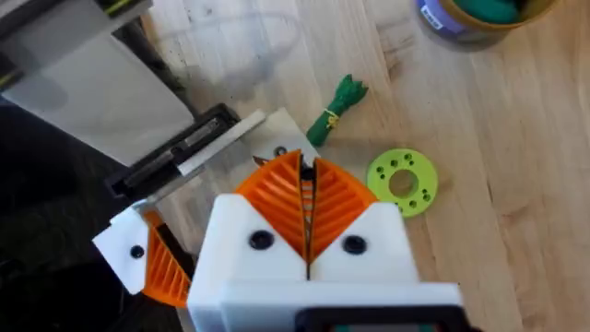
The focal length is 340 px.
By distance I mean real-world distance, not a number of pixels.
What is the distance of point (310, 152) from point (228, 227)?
0.12m

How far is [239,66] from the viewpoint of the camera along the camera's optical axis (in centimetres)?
43.8

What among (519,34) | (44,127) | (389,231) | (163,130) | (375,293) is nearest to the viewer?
(375,293)

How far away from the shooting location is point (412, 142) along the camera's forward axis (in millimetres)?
443

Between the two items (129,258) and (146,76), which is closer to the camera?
(146,76)

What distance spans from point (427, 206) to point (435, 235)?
5.2cm

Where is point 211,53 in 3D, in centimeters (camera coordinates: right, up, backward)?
(-11.3, 13.9, -43.7)

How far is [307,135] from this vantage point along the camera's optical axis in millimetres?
427

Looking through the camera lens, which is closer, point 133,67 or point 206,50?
point 133,67

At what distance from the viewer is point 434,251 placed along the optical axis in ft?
1.48

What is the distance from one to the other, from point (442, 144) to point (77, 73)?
1.333ft

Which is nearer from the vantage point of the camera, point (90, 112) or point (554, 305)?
point (90, 112)

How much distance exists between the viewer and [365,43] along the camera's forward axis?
434mm

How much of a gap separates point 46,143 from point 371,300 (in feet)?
5.03

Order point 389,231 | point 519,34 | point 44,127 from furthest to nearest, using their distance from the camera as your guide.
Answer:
point 44,127, point 519,34, point 389,231

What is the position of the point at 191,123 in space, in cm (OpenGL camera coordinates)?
(-7.5, 2.7, -23.6)

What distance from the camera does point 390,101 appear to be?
439 mm

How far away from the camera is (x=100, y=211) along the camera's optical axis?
1.31 metres

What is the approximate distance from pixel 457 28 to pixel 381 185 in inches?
7.84

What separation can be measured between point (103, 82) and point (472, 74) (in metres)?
0.42

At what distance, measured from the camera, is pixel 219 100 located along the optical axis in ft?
1.45

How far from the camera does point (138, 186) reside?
248 mm

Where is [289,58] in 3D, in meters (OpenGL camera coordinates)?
(-0.013, 0.133, -0.436)
